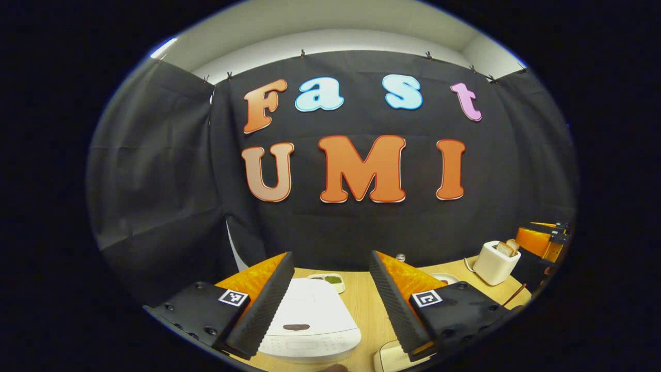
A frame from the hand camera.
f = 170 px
* **the wooden table at (369,310) range from camera (centimetres):** 40
* **point (279,211)-point (457,196) closer to camera:** point (457,196)
* **measured depth of point (358,211) (centimetres):** 65
* **viewer distance to point (271,277) (centimetres):** 10
* **point (434,142) vs point (292,104) nearer:** point (434,142)
* **point (271,277) to the wooden table at (369,310) straight line (centimetres):** 53
